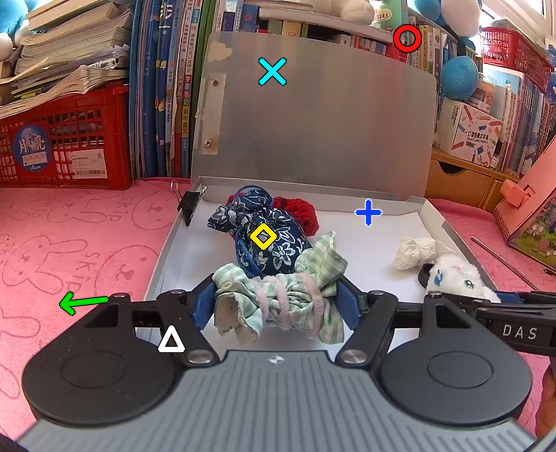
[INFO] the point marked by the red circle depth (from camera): 28.9 cm
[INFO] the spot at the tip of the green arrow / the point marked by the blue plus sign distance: 34.6 cm
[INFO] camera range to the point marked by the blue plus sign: 32.0 cm
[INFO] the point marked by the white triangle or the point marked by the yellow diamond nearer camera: the point marked by the white triangle
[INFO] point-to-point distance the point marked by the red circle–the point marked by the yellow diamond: 37.1 cm
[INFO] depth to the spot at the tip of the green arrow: 14.8 cm
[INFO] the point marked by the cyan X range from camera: 28.0 cm
